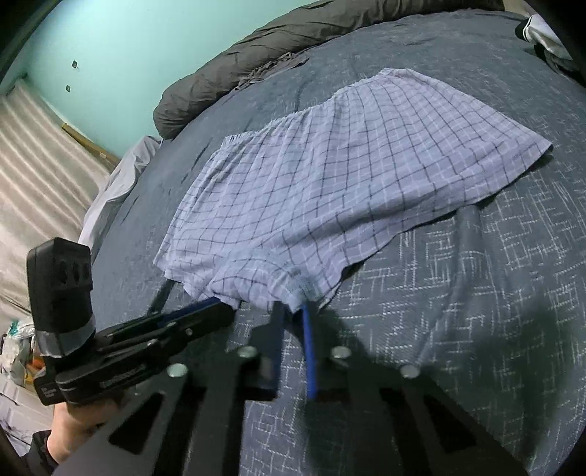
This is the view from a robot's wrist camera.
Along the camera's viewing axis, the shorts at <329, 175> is 17.7 cm out.
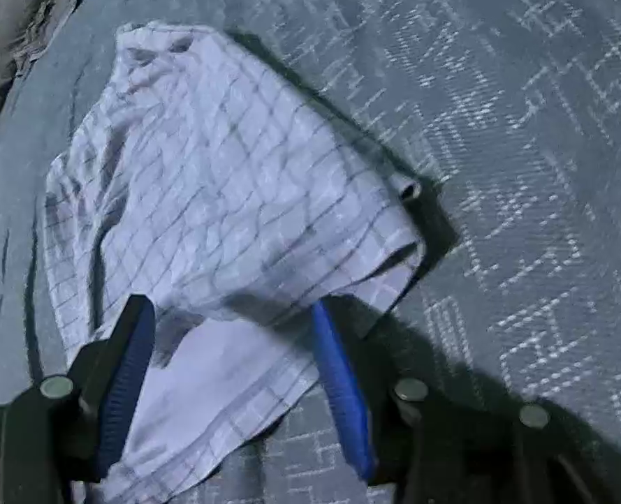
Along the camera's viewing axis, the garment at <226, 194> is 16.6 cm out.
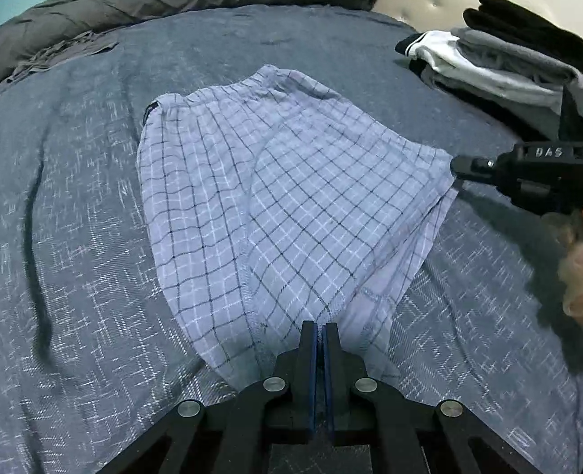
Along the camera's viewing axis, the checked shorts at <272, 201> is 17.7 cm out.
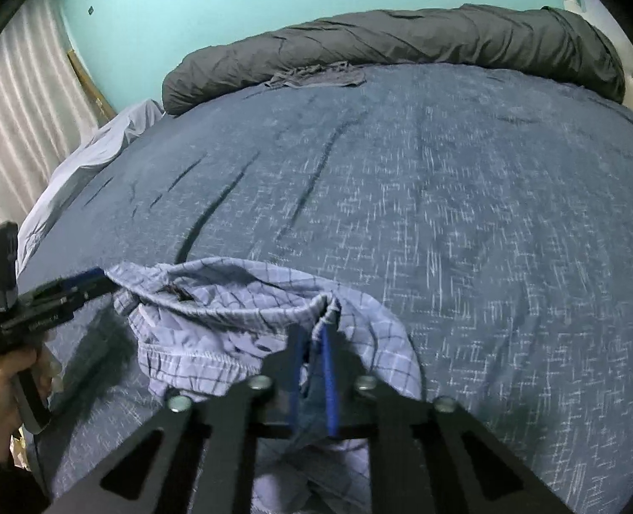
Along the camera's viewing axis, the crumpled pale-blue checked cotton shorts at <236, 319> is 14.5 cm out.
